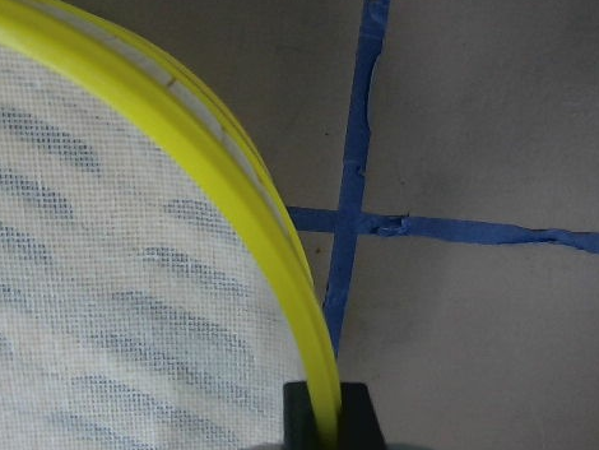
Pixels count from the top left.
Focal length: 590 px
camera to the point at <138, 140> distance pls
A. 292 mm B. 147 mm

B.

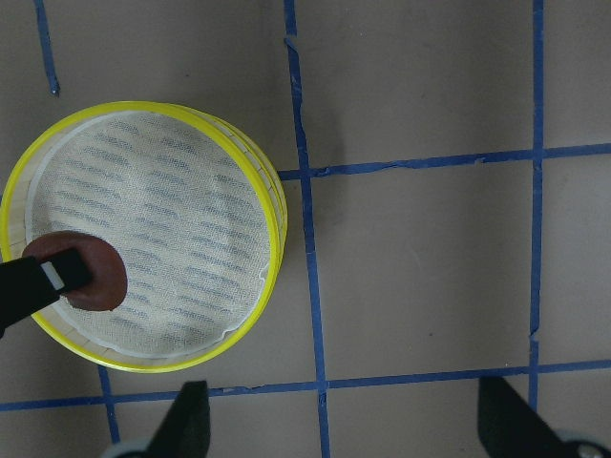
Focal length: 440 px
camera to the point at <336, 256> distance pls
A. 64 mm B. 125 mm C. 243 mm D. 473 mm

D.

